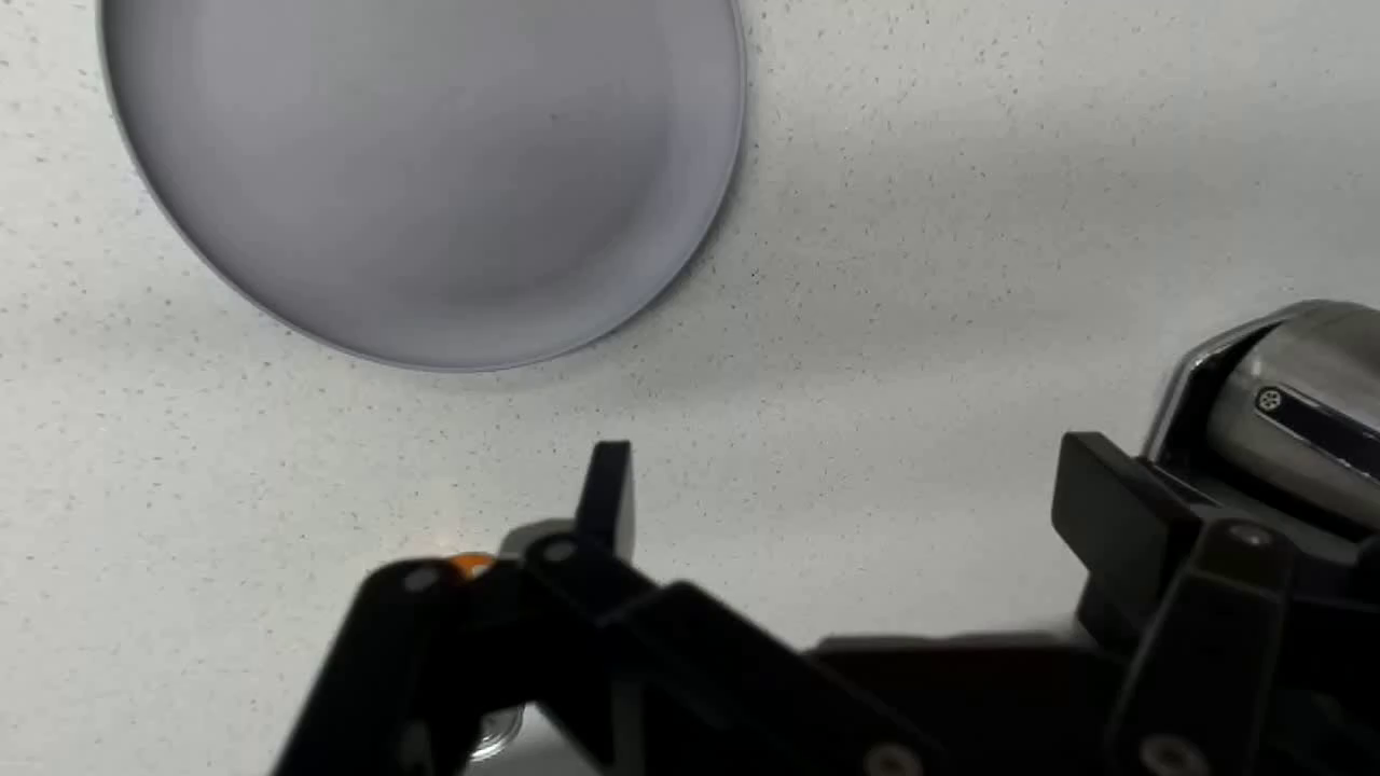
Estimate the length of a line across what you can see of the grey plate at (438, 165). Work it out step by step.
Physical size ~ 25.5 cm
Opposite edges: (150, 184), (727, 184)
Size in pixels = 727 - 150 = 577 px
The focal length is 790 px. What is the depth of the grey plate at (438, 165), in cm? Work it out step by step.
Depth = focal length * physical size / size in pixels = 790 * 25.5 / 577 = 34.9 cm
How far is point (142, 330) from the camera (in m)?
0.369
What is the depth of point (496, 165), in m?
0.374
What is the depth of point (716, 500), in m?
0.507
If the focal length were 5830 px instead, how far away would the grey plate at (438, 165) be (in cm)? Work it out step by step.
Depth = focal length * physical size / size in pixels = 5830 * 25.5 / 577 = 257.7 cm
